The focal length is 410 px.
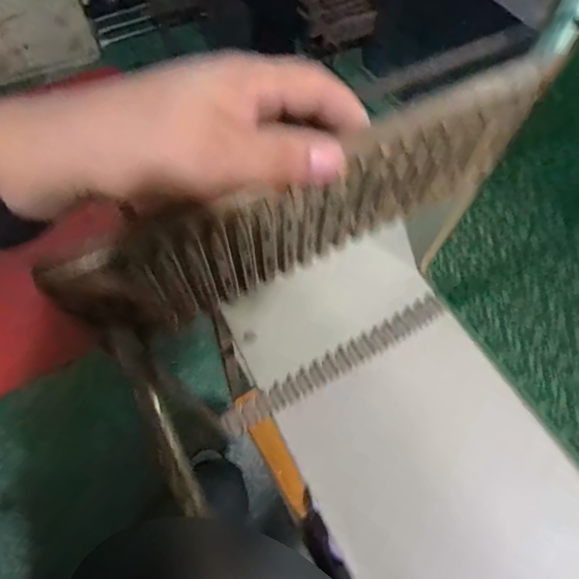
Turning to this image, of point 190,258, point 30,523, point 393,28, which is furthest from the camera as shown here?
point 393,28

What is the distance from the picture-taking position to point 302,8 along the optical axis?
1.597 metres

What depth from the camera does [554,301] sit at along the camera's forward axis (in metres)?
0.301

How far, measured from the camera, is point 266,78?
0.192 meters

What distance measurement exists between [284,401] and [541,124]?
279 millimetres

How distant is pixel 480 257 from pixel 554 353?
0.306ft

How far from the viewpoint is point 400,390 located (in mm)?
499

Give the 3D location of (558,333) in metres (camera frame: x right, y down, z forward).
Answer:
(0.202, 0.033, 0.310)

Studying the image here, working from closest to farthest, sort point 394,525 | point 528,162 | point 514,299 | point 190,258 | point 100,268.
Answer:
point 100,268, point 190,258, point 528,162, point 514,299, point 394,525

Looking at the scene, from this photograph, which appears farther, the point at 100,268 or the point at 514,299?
the point at 514,299

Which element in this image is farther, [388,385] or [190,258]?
[388,385]

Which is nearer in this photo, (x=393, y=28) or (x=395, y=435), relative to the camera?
(x=395, y=435)

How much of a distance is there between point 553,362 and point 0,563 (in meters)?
1.247

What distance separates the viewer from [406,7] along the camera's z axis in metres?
1.469

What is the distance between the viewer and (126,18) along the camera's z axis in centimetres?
180.0

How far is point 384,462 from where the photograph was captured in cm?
47.8

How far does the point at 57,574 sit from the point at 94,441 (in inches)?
12.20

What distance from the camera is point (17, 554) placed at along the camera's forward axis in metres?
0.990

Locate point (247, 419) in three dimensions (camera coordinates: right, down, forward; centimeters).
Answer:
(-3.6, 11.2, 35.4)

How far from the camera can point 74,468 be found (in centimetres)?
109.9

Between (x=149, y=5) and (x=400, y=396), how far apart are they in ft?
6.815

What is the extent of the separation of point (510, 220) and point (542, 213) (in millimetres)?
27

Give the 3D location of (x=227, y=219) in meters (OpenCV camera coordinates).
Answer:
(-0.030, -0.034, 0.201)
